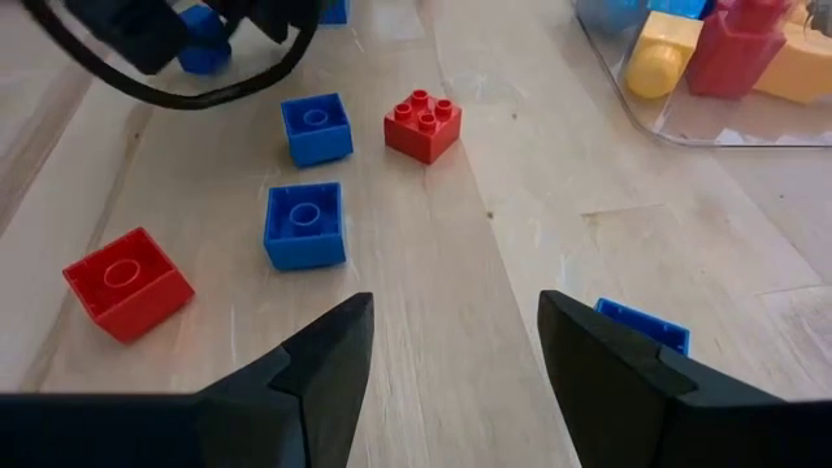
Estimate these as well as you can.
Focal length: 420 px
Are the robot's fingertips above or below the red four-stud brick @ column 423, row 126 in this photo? below
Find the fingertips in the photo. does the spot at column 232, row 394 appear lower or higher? lower
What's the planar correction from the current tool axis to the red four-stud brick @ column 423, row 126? left 0.8 centimetres, then up 3.1 centimetres
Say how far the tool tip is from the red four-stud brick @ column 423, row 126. 13.7 centimetres
